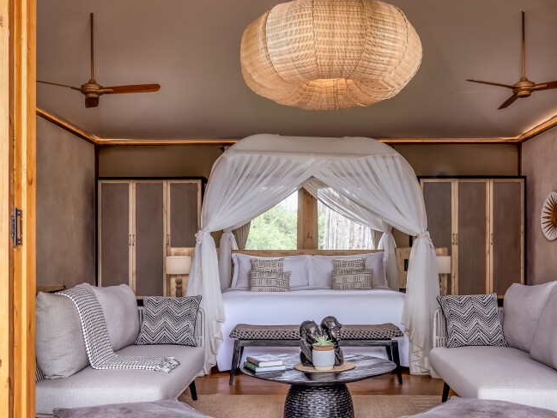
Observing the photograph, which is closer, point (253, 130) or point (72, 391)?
point (72, 391)

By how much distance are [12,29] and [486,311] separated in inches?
137

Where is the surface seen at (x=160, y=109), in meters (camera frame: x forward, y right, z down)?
(7.23, -1.34, -1.12)

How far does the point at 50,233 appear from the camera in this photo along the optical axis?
657 centimetres

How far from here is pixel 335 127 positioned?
7.48m

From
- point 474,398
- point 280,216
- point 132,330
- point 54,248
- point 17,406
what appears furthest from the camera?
point 280,216

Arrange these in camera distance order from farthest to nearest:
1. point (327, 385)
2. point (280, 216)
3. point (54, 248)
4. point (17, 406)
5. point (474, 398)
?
point (280, 216), point (54, 248), point (327, 385), point (474, 398), point (17, 406)

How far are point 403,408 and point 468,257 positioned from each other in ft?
12.6

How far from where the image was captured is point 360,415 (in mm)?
3889

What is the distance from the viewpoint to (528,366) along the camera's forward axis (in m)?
3.33

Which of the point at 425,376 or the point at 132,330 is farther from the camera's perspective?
the point at 425,376

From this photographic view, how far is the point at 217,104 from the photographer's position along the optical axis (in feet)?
23.4

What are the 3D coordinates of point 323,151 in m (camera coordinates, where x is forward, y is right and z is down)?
(6.18, 0.46, -0.56)

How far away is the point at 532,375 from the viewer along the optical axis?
10.2 ft

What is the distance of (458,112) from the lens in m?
7.20

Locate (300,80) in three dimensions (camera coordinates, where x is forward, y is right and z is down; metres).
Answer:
(3.43, 0.13, -0.70)

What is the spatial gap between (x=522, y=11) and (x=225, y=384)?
4005mm

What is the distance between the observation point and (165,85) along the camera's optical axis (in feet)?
22.0

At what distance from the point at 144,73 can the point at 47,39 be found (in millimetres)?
1137

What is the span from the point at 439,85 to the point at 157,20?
299 cm

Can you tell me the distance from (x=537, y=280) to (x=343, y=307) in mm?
2928

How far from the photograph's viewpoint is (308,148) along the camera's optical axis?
6225 millimetres

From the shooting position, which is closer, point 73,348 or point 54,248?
point 73,348
